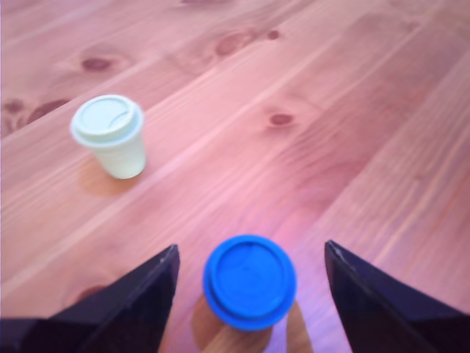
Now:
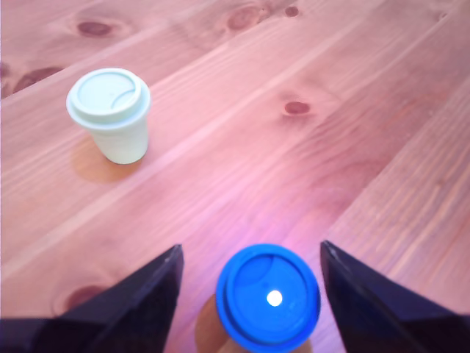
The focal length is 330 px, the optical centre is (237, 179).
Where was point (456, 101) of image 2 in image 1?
[432, 102]
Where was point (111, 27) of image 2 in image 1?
[110, 62]
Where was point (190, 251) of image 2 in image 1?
[186, 251]
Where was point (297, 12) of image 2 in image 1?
[278, 35]
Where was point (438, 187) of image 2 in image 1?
[416, 181]
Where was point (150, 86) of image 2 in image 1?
[146, 109]
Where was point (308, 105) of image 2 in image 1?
[291, 116]
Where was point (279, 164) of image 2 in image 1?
[266, 170]
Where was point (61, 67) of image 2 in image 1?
[68, 99]
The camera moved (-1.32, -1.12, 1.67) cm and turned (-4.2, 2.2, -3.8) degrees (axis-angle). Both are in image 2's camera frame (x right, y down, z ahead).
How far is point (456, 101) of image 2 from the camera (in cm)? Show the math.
In image 1: (432, 102)
Lens distortion: small
Corrected for the turn = (432, 102) rotated by (4.2, -2.2, 3.8) degrees = (424, 91)
Parallax in x = 424 - 456 = -32 px
Pixels from centre = 424 - 237 = 187 px
Depth = (focal length · move right - pixels from centre · move ahead) / parallax = (330 · (-1.32) - 187 · 1.67) / (-32) = (-435.6 - 312.29) / (-32) = -747.89 / (-32) = 23.4 cm
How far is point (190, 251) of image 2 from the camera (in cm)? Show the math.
In image 1: (186, 251)
Lens distortion: small
Corrected for the turn = (186, 251) rotated by (4.2, -2.2, 3.8) degrees = (170, 223)
Parallax in y = 223 - 251 = -28 px
Pixels from centre = 223 - 179 = 44 px
Depth = (focal length · move down - pixels from centre · move ahead) / parallax = (330 · (-1.12) - 44 · 1.67) / (-28) = (-369.6 - 73.48) / (-28) = -443.08 / (-28) = 15.8 cm
